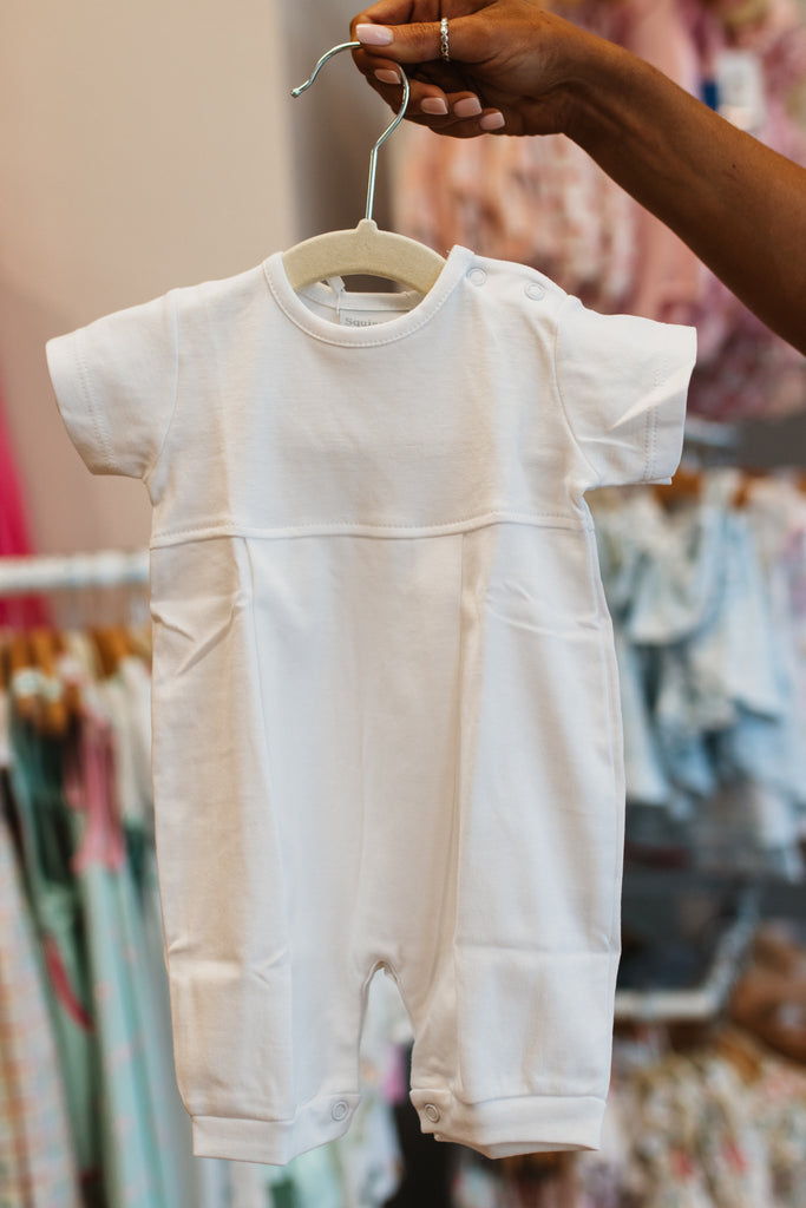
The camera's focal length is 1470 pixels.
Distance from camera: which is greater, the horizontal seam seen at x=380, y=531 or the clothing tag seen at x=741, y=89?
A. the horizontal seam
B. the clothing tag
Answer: B. the clothing tag
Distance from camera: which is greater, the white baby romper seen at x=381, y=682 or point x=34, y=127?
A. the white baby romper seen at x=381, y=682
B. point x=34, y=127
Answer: B. point x=34, y=127
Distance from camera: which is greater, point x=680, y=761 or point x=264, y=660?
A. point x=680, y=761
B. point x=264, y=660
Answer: A. point x=680, y=761
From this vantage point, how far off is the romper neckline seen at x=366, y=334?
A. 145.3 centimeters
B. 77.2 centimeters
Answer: B. 77.2 centimeters
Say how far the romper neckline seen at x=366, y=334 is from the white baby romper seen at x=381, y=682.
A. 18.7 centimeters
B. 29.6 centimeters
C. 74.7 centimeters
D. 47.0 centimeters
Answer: A. 18.7 centimeters
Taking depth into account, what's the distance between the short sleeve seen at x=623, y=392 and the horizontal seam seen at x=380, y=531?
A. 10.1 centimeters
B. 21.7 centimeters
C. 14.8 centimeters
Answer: C. 14.8 centimeters
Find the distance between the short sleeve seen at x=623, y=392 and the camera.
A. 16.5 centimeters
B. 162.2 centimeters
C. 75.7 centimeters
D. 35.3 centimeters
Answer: C. 75.7 centimeters
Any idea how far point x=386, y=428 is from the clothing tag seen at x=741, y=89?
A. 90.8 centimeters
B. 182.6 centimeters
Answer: A. 90.8 centimeters
